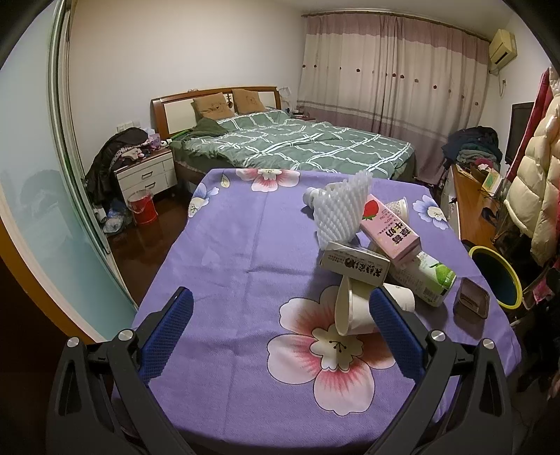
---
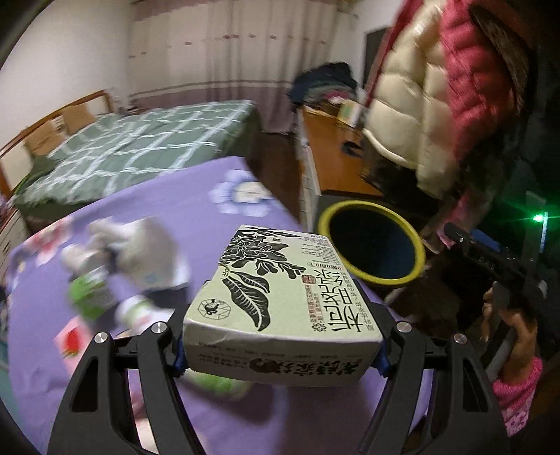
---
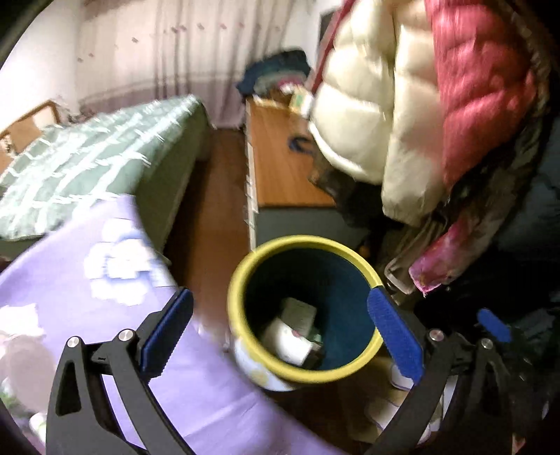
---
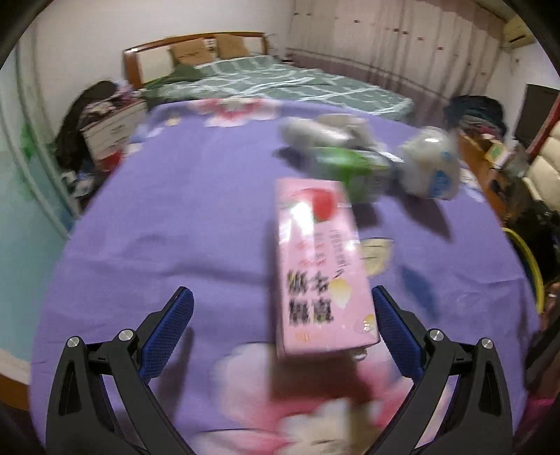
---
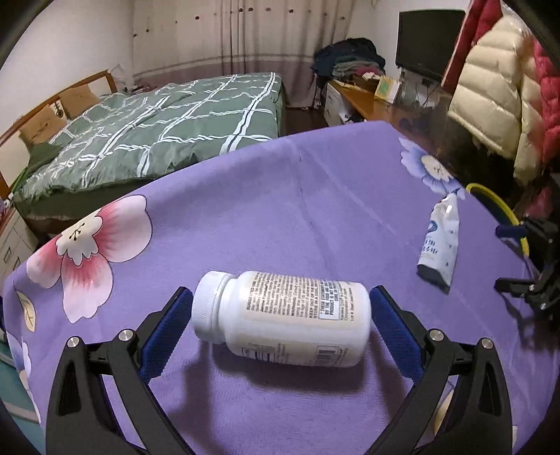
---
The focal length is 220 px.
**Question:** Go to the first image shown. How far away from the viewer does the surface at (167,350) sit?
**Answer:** 7.5 cm.

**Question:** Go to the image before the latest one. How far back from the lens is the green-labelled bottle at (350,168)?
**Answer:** 17.7 cm.

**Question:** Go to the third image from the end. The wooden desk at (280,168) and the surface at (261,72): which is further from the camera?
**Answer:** The surface at (261,72).

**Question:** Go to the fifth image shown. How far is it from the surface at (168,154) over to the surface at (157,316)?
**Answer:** 64.4 cm.

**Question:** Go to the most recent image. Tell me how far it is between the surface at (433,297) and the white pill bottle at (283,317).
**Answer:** 13.5 cm.

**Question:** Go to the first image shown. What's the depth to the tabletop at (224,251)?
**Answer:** 34.8 cm.

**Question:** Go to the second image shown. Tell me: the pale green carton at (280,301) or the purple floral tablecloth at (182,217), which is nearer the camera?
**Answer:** The pale green carton.

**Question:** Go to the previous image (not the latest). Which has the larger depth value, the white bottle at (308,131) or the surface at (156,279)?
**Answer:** The white bottle at (308,131).

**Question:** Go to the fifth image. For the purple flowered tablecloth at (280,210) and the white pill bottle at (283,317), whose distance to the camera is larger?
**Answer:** The purple flowered tablecloth.

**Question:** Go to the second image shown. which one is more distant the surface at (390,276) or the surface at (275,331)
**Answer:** The surface at (390,276).

